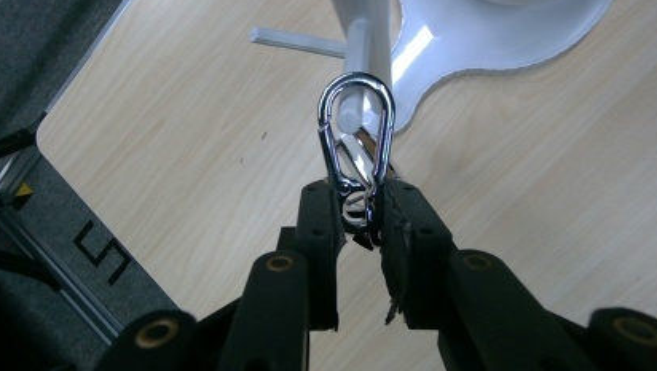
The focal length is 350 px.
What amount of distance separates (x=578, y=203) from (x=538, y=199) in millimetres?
30

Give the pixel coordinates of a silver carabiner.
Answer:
(356, 142)

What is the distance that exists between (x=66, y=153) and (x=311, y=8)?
0.31 meters

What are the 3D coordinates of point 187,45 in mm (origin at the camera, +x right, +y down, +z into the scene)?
(-142, -141, 347)

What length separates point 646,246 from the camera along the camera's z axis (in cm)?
27.1

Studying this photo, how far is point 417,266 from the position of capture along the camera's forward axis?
0.08 metres

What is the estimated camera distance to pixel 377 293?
1.029 feet

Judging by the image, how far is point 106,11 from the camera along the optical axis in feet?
3.69

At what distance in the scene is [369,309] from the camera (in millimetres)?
315

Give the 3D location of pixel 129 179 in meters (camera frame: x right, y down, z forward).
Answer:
(-0.208, -0.007, 0.361)

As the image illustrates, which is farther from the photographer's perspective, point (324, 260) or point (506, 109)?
point (506, 109)

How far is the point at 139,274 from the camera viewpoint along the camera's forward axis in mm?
1078

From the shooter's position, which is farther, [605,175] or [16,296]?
[16,296]

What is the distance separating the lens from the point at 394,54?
0.29 m

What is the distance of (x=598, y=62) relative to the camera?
27.6cm

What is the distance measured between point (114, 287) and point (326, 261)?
4.149 feet

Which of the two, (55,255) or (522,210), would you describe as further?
(55,255)

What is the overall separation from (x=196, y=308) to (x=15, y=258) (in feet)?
3.67
